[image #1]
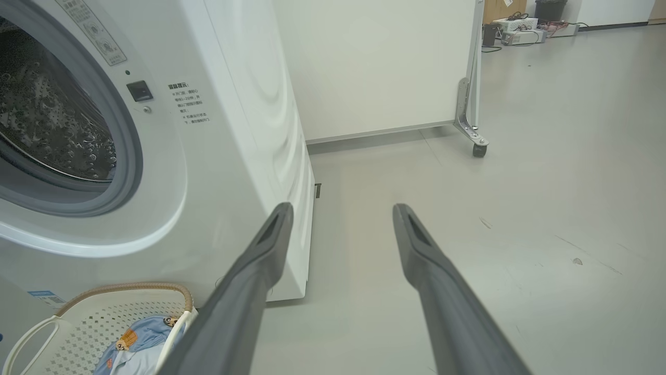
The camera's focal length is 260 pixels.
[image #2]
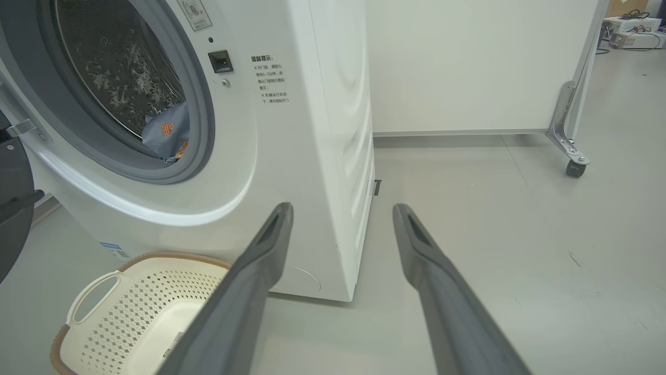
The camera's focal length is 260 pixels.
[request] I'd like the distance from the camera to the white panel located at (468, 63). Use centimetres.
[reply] 74.0 cm
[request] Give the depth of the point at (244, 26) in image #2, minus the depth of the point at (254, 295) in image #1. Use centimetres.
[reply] 15.3 cm
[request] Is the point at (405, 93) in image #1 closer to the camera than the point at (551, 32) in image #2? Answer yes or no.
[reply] no
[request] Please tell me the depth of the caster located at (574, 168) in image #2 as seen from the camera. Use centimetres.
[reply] 70.8 cm
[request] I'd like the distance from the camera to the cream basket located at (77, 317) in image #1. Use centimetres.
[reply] 45.4 cm
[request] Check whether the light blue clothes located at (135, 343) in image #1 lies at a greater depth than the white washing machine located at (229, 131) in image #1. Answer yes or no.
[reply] yes
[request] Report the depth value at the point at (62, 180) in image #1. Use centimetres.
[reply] 42.2 cm
